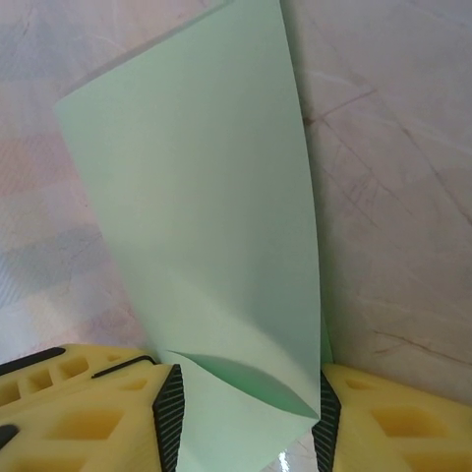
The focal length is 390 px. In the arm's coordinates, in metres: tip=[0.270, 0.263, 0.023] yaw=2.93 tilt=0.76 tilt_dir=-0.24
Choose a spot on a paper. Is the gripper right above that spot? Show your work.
Paper: at (186, 140)
Where the gripper would land: (278, 356)
Offset right in the image ≈ -0.031 m
Offset up in the image ≈ 0.052 m
Image right, in the arm's axes = (cos(yaw), sin(yaw)) = (cos(2.93), sin(2.93)) = (-0.978, 0.210)
Image up, in the arm's axes = (-sin(yaw), cos(yaw)) = (-0.210, -0.978)
Move = offset right × image right + offset up × image up = -0.031 × (-0.978, 0.210) + 0.052 × (-0.210, -0.978) = (0.019, -0.057) m
Target = tip + move = (0.270, 0.263) + (0.019, -0.057) = (0.289, 0.206) m
Distance to move = √(0.019² + (-0.057)²) = 0.060 m
Lined up (within 0.02 m)? 0.060 ≥ 0.02, so no
